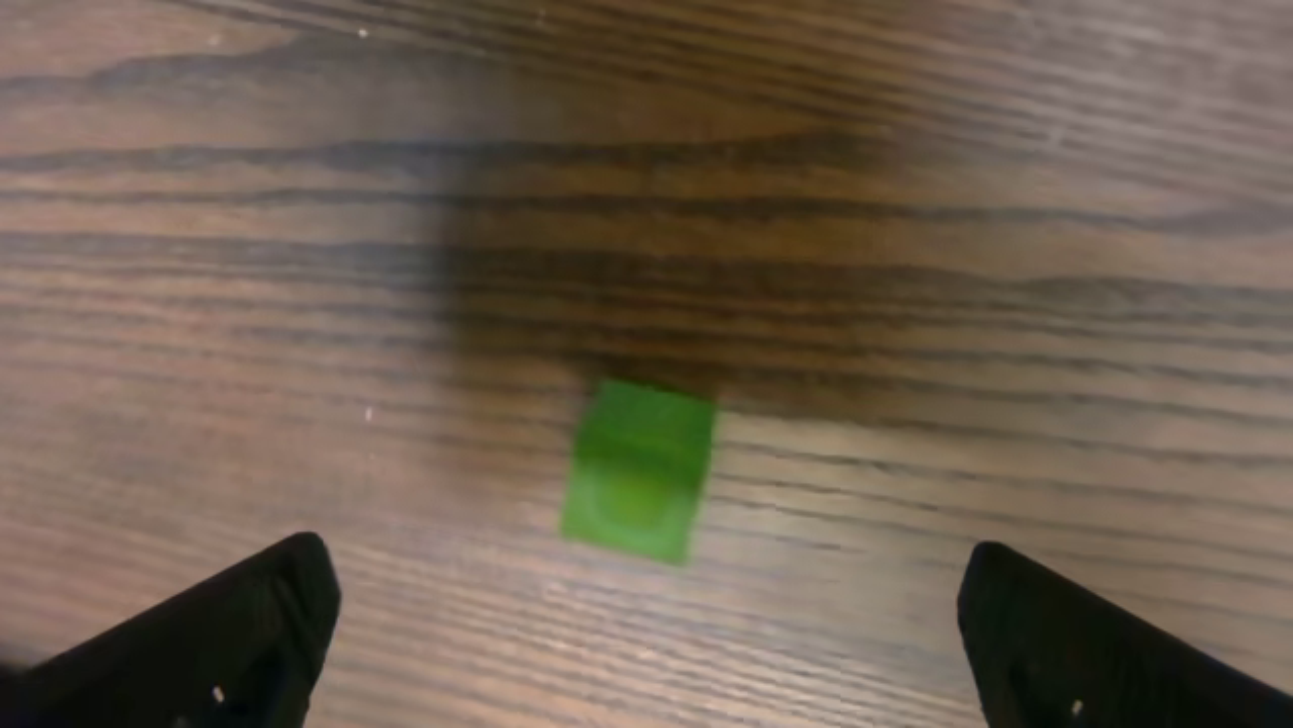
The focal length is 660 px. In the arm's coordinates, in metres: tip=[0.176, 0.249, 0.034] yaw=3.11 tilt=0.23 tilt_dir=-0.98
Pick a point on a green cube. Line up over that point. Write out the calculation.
Green cube: pixel (641, 470)
Spot straight below the gripper: (665, 496)
Offset right in the picture ≈ -0.004 m
Offset up in the picture ≈ 0.005 m
Picture right, in the arm's axes = (cos(yaw), sin(yaw)) = (cos(3.11), sin(3.11)) = (-1.000, 0.032)
Picture up, in the arm's axes = (-sin(yaw), cos(yaw)) = (-0.032, -1.000)
Move = offset right × picture right + offset up × picture up = -0.004 × (-1.000, 0.032) + 0.005 × (-0.032, -1.000) = (0.004, -0.005) m
New position = tip + move = (0.176, 0.249) + (0.004, -0.005) = (0.180, 0.244) m
Length of the move = √(0.004² + (-0.005)²) = 0.006 m
Already lined up (within 0.02 m)? 0.006 < 0.02, so yes
